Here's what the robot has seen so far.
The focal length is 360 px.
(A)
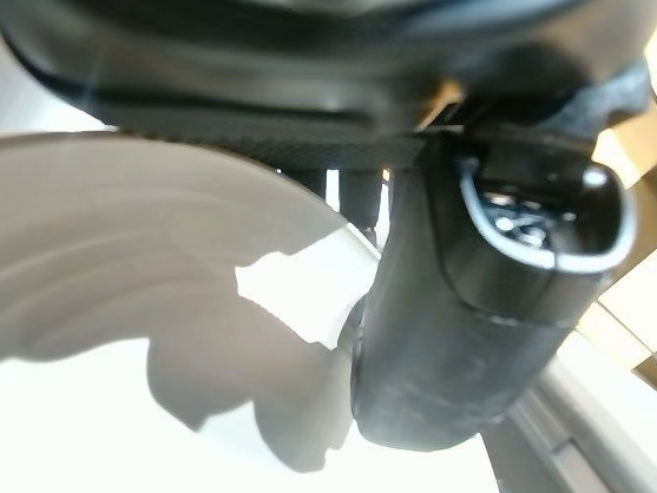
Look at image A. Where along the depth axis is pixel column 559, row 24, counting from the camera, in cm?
4.3
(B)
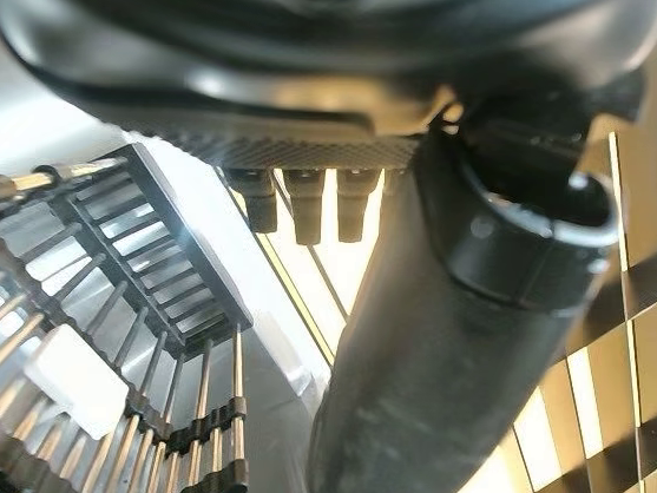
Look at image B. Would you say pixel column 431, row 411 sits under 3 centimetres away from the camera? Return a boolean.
False
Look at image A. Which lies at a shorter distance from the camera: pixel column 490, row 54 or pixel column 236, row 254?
pixel column 490, row 54
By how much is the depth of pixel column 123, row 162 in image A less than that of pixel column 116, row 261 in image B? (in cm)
25.8
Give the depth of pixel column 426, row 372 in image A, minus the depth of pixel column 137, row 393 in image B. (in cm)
-20.2
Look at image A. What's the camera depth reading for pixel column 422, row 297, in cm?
6.0
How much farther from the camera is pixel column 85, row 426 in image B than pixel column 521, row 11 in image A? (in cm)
16.3
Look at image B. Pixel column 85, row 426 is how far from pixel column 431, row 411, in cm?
22.3
